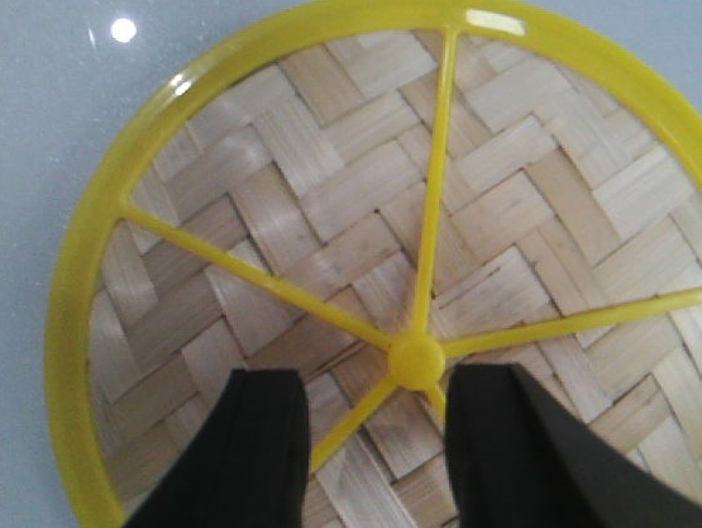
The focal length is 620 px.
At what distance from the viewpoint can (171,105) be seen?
0.631ft

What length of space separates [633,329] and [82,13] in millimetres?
206

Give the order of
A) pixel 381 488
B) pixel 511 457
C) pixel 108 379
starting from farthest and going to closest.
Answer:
pixel 108 379 → pixel 381 488 → pixel 511 457

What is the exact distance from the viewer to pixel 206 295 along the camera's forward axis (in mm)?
178

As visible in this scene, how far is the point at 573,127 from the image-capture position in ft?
0.587

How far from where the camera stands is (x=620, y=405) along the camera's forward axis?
16.9 centimetres

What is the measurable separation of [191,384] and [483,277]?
86mm

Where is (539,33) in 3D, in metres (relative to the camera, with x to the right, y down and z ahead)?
(0.057, -0.070, 0.186)

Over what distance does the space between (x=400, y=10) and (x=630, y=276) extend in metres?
0.104

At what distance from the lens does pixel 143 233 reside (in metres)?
0.187

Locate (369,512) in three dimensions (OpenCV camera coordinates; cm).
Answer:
(0.5, 6.5, 16.8)

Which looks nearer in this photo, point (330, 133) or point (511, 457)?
point (511, 457)

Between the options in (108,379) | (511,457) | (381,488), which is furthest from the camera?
(108,379)

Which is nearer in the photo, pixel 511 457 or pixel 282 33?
pixel 511 457

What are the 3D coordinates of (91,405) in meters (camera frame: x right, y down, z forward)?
(-0.076, 0.042, 0.188)

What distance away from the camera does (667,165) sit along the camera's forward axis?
0.591ft

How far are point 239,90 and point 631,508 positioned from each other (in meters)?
0.157

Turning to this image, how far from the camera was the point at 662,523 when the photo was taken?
6.8 centimetres

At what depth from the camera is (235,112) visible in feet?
0.614

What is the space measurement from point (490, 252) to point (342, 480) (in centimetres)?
7.2

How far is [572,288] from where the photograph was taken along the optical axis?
6.63 inches

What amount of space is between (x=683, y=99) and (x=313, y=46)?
0.113m

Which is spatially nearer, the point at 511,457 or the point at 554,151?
the point at 511,457
